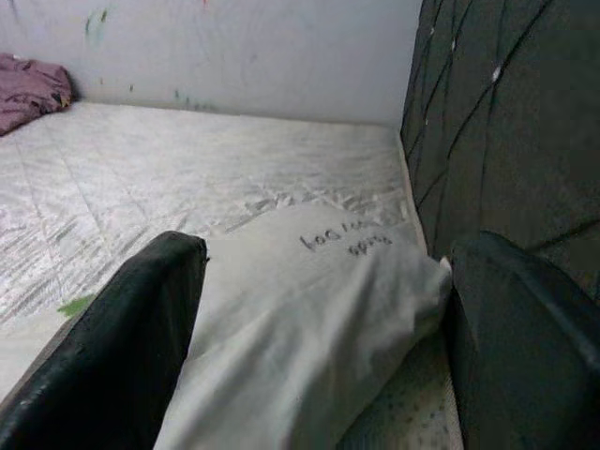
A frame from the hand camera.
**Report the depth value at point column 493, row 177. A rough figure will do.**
44 centimetres.

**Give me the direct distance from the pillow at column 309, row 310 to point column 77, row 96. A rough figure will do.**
149 centimetres.

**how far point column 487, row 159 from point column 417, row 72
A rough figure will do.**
66 centimetres.

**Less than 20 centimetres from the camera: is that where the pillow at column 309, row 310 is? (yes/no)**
No.

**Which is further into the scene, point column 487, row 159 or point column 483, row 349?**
Point column 487, row 159.

